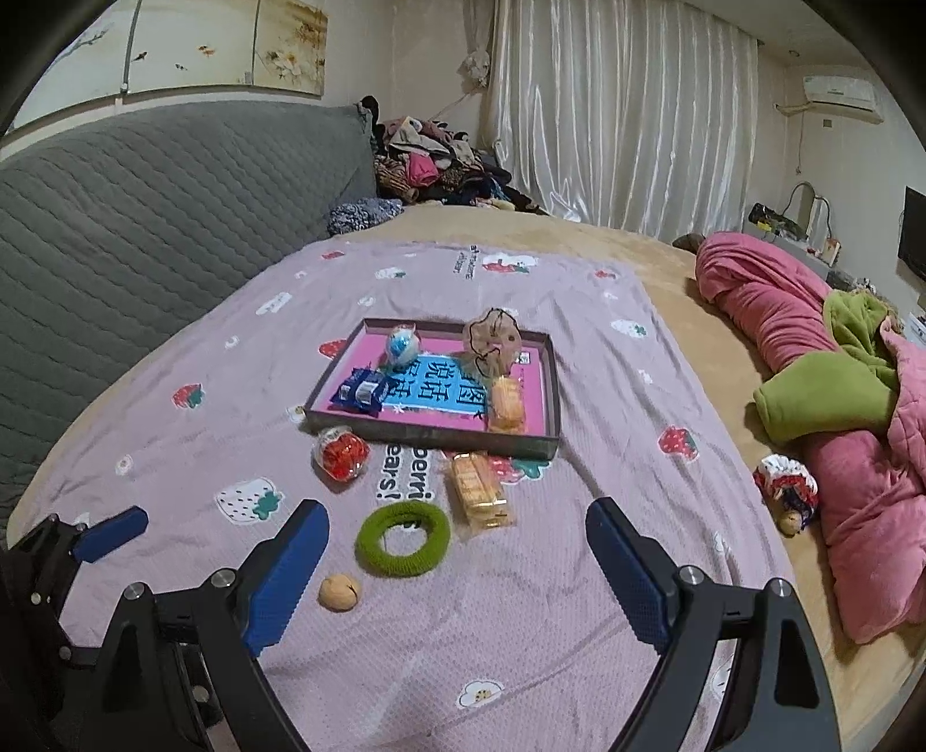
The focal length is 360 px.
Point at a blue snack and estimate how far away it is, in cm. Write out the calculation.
Position in the image: (364, 390)
Edges: (342, 383), (385, 397)
Apparent size = √((385 - 342)² + (397 - 383)²) = 45 px
Actual size ≈ 5.9 cm
Distance from the camera = focal length × actual size / apparent size = 360 × 5.9 / 45 = 47.2 cm
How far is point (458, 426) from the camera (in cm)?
42.8
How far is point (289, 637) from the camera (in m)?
0.217
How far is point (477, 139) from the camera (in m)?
2.119
